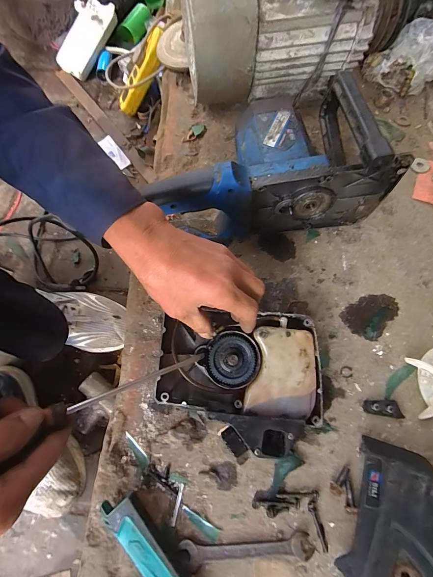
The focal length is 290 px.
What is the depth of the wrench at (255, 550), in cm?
31.2
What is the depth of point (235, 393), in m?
0.321
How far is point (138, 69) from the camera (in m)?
0.658
